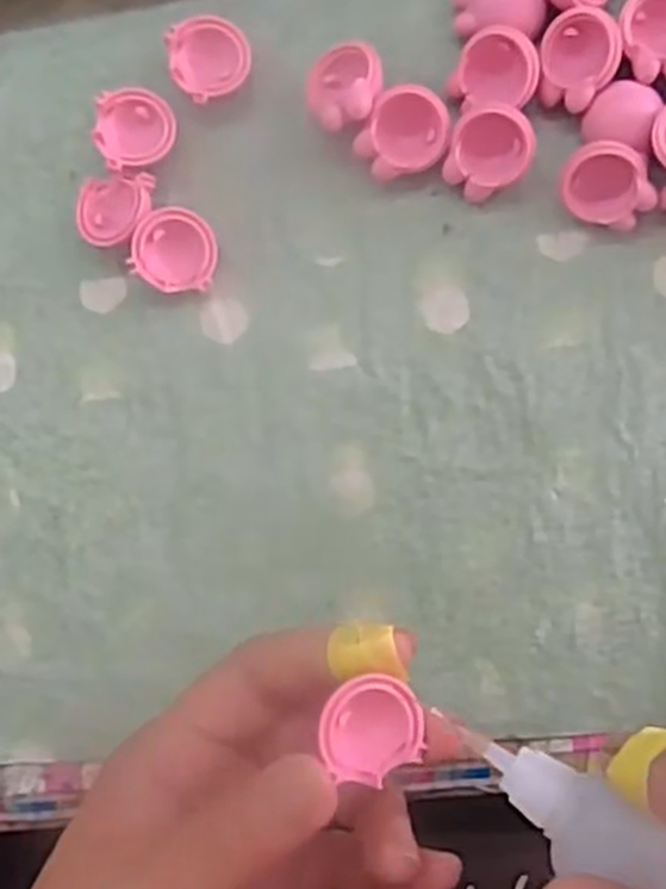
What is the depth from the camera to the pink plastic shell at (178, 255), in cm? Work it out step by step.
Edge pixels: (129, 251), (218, 251)
True span across the view ~ 3.2 cm
Span in pixels = 218 - 129 = 89 px
Focal length ~ 960 px
Depth = focal length * true span / span in pixels = 960 * 3.2 / 89 = 34.5 cm
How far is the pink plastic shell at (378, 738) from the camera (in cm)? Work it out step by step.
Edge pixels: (377, 673), (377, 789)
True span across the view ~ 3.2 cm
Span in pixels = 789 - 673 = 116 px
Depth = focal length * true span / span in pixels = 960 * 3.2 / 116 = 26.5 cm
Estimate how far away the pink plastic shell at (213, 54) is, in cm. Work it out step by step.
Edge pixels: (206, 14), (206, 103)
True span across the view ~ 3.2 cm
Span in pixels = 103 - 14 = 89 px
Depth = focal length * true span / span in pixels = 960 * 3.2 / 89 = 34.5 cm
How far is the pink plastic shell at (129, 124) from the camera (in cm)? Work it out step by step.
Edge pixels: (92, 130), (177, 130)
True span across the view ~ 3.1 cm
Span in pixels = 177 - 92 = 85 px
Depth = focal length * true span / span in pixels = 960 * 3.1 / 85 = 35.0 cm
